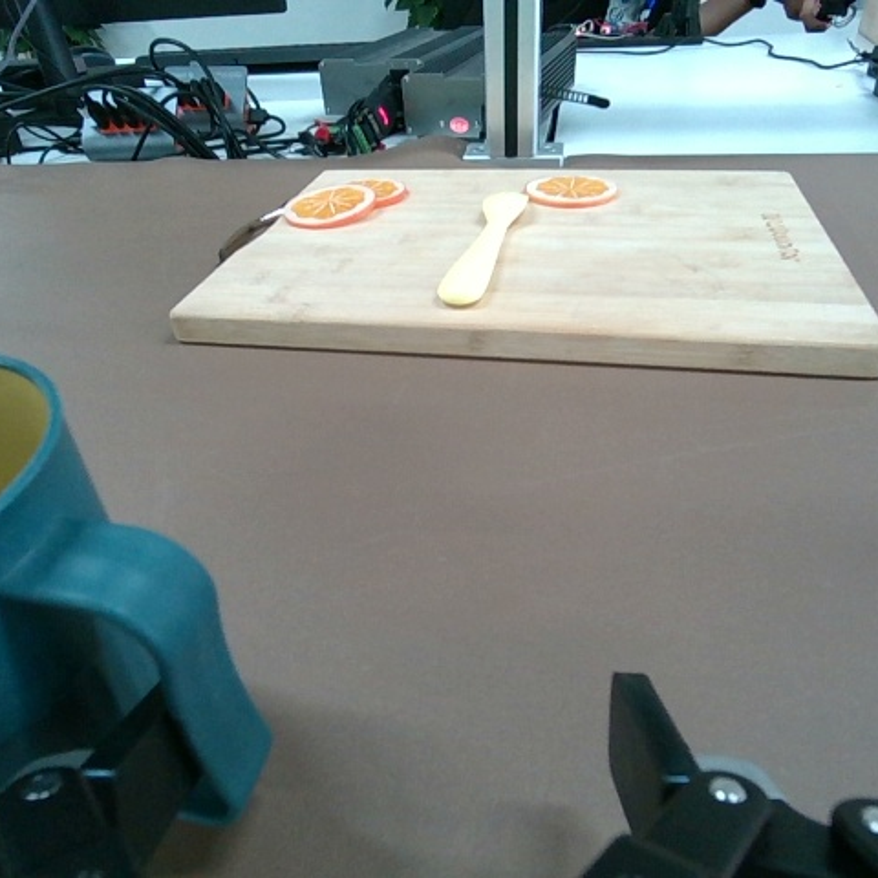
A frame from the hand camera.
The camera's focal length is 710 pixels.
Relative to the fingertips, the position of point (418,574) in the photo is higher.
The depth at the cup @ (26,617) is 11.7 centimeters.
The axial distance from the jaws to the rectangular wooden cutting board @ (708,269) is 20.3 centimeters.
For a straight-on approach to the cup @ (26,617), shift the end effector 6.0 centimeters to the left and 3.8 centimeters up.
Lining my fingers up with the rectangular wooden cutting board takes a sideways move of 13.9 centimeters to the right.
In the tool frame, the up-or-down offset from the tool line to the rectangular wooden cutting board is 13.4 centimeters up.
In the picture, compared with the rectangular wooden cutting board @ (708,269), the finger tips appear lower.
